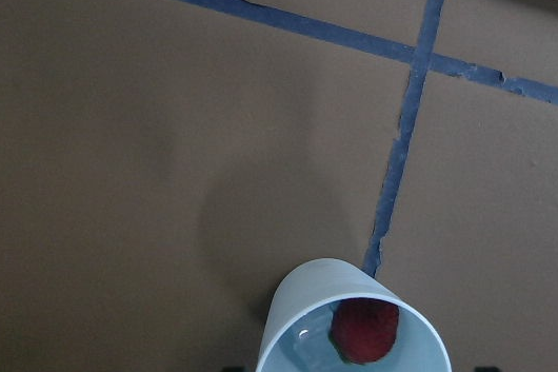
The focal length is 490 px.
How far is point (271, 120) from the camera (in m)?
0.26
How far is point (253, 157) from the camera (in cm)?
25.7
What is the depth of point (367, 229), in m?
0.27
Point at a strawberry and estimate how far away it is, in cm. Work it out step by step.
Pixel: (363, 328)
Edges: (332, 325), (395, 336)
Apparent size = sqrt((395 - 332)**2 + (336 - 325)**2) = 64 px
Actual size ~ 3.1 cm
Depth = focal length * actual size / apparent size = 490 * 3.1 / 64 = 23.7 cm
